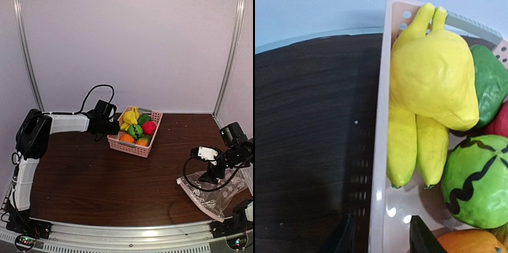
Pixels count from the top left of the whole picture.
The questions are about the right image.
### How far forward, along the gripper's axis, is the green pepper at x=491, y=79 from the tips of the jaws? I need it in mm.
approx. 94 mm

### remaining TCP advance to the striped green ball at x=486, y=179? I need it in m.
approx. 0.013 m

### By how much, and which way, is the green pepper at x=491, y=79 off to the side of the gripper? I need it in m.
0.109 m right

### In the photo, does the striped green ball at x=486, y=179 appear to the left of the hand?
no

